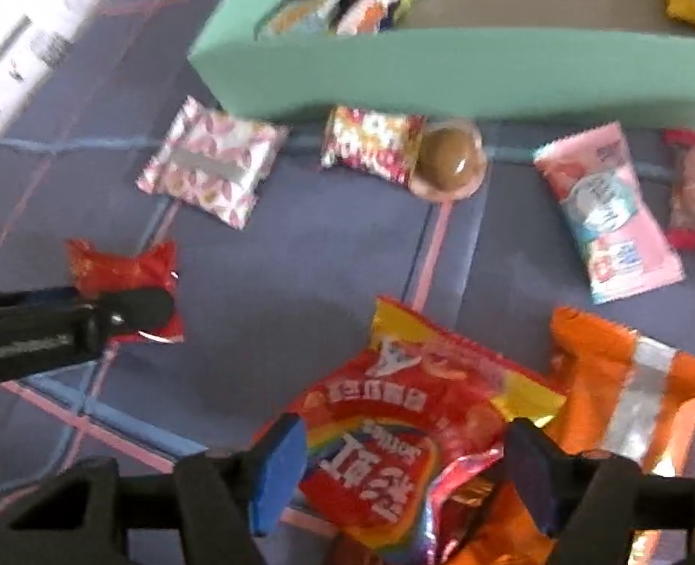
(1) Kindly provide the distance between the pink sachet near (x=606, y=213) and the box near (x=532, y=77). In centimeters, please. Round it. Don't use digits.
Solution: seven centimetres
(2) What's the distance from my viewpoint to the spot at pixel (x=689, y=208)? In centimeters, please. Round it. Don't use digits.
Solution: nineteen centimetres
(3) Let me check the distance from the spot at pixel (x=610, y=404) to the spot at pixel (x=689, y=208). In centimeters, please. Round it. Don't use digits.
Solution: nine centimetres
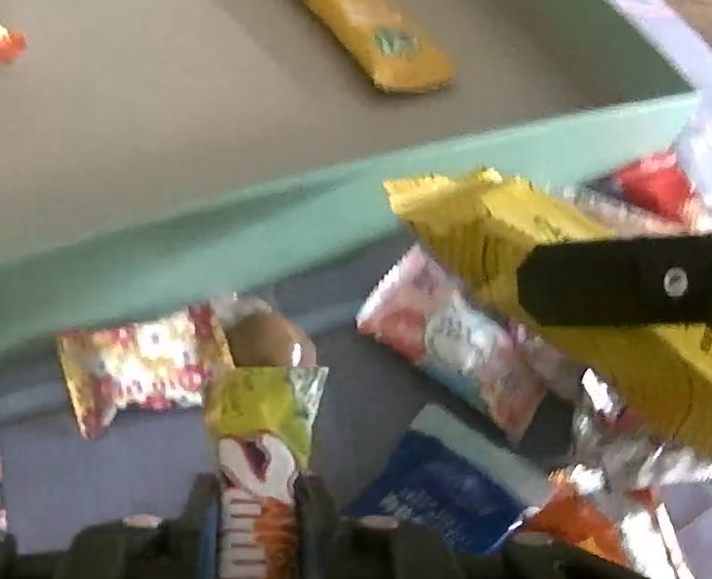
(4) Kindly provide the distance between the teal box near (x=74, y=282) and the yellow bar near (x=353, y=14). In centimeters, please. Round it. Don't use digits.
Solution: twenty-one centimetres
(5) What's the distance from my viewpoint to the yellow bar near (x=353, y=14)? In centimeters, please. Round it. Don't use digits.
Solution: thirty-four centimetres
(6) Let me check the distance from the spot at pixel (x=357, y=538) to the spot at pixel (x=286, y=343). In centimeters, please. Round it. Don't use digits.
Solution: fourteen centimetres
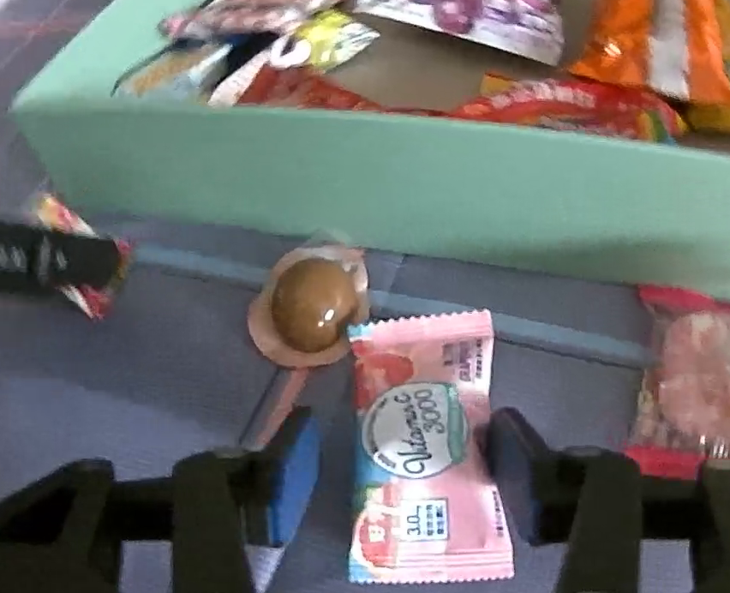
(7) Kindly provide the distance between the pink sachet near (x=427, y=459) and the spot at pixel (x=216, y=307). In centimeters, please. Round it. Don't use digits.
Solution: ten centimetres
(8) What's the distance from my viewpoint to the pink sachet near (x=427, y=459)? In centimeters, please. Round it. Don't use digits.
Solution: fourteen centimetres
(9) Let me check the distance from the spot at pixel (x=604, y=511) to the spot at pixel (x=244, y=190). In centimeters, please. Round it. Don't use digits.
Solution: seventeen centimetres
